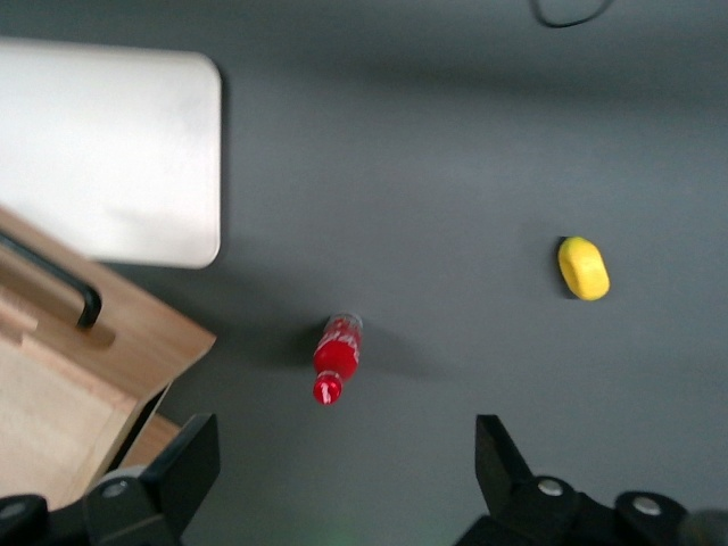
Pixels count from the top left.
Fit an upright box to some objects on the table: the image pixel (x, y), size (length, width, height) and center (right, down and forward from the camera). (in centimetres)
- red soda bottle: [337, 354]; [4.9, 4.0, 19.2]; [-3.0, 9.0, 52.7] cm
- yellow lemon: [582, 267]; [8.2, 4.9, 4.9]; [28.1, -0.7, 56.8] cm

